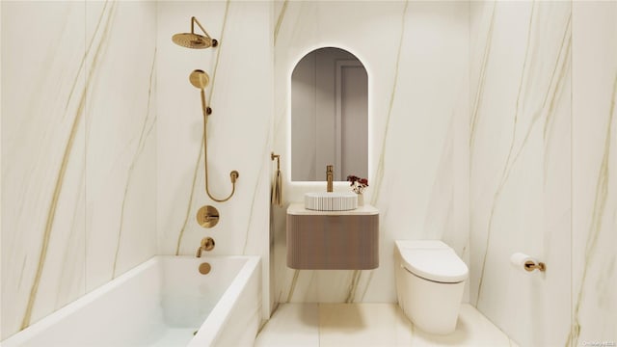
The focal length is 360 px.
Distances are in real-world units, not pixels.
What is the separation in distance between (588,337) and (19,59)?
86.0 inches

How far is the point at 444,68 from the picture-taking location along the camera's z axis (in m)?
2.34

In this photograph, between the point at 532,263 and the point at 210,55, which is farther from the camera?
the point at 210,55

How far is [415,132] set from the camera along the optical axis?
235 cm

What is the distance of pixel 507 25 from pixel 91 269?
2.35 metres

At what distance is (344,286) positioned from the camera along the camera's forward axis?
2369 mm

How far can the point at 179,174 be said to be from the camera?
2.13 metres

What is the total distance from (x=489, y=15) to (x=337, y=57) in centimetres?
93

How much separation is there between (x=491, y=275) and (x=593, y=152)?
1065mm

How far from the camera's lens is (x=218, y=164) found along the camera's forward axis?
83.3 inches

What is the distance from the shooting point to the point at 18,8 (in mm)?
1156

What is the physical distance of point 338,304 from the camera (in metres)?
2.36

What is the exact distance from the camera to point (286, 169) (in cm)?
238

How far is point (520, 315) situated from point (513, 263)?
391mm

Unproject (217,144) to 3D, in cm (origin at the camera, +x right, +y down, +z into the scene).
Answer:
(-54, -17, 211)

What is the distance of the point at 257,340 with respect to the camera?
1.87 metres

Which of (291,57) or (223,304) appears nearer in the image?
(223,304)

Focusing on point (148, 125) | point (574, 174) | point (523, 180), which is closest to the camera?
point (574, 174)

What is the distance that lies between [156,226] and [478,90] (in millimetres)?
2142

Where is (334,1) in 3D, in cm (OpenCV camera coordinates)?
(17, -114, 236)

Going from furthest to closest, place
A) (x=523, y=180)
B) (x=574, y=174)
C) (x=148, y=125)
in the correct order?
(x=148, y=125)
(x=523, y=180)
(x=574, y=174)

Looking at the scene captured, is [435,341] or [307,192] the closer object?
[435,341]

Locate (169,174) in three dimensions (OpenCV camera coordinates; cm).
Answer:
(-83, 1, 213)
